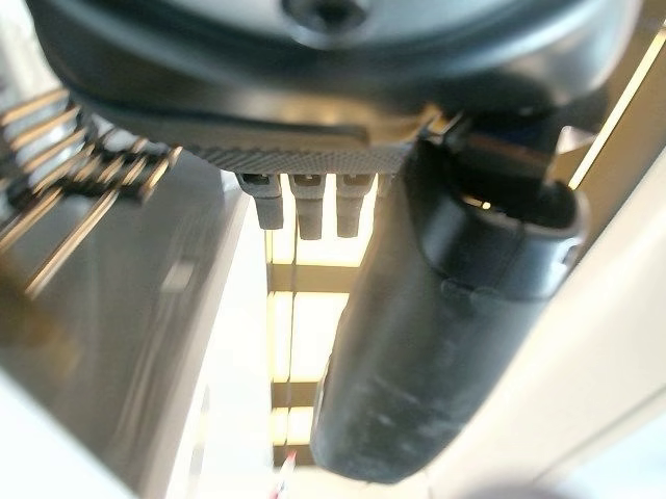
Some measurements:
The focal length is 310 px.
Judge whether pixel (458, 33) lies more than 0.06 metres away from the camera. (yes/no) No
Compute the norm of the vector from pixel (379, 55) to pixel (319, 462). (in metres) 0.102 metres or so.
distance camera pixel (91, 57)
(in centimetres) 4.2 centimetres or so.
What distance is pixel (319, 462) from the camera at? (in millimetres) Pixel (319, 462) sits about 95 millimetres away.
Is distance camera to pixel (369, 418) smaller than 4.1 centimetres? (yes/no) No
